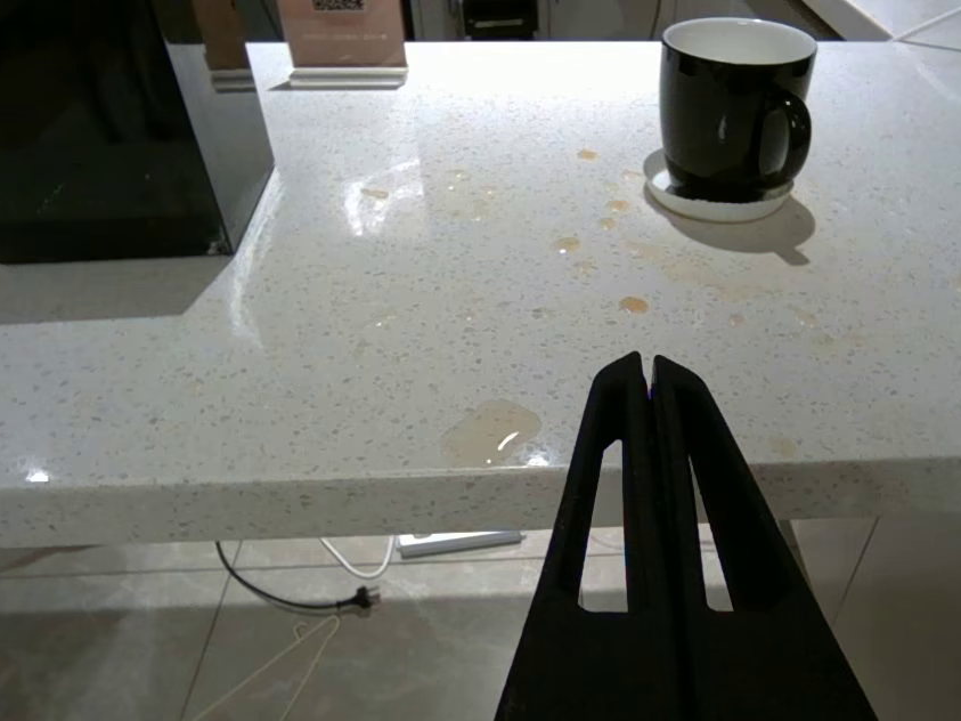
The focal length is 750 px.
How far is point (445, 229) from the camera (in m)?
0.467
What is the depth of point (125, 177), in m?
0.397
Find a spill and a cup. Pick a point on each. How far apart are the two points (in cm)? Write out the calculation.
Spill: at (491, 430), depth: about 33.4 cm
Cup: at (732, 110), depth: about 43.5 cm
Difference across the image: about 22.7 cm
Depth difference = 43.5 - 33.4 = 10.1 cm
Distance = sqrt(difference across the image^2 + depth difference^2) = sqrt(22.7^2 + 10.1^2) = 24.8 cm
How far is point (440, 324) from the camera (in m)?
0.393
